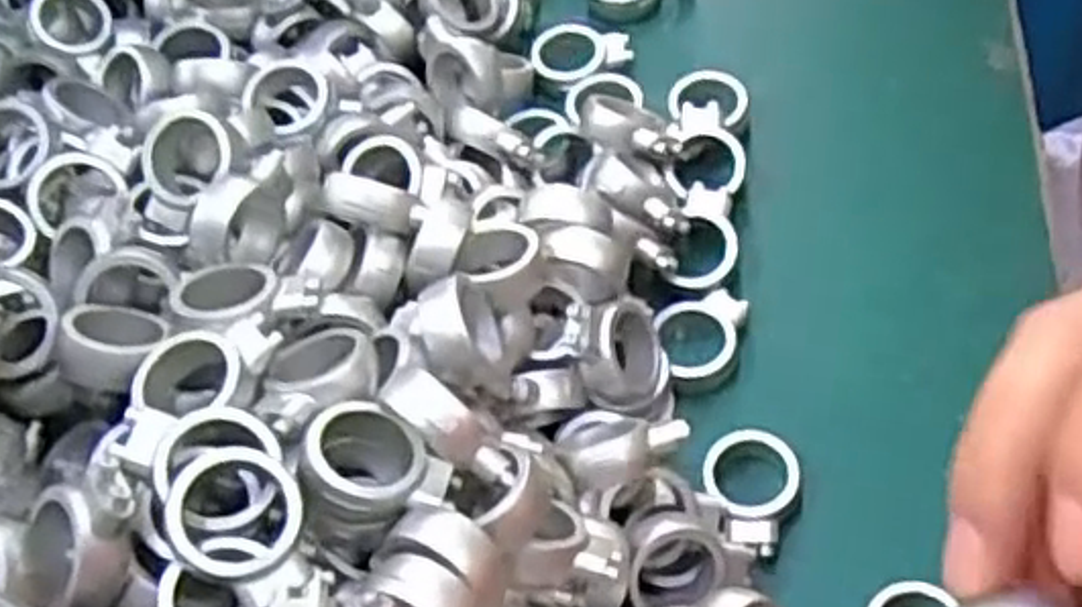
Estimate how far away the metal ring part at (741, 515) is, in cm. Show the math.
Edges: (752, 428), (752, 557)
Real size ≈ 3.4 cm
Apparent size = 557 − 428 = 129 px
Focal length ≈ 1240 px
Depth = focal length × real size ÷ apparent size = 1240 × 3.4 ÷ 129 = 32.7 cm
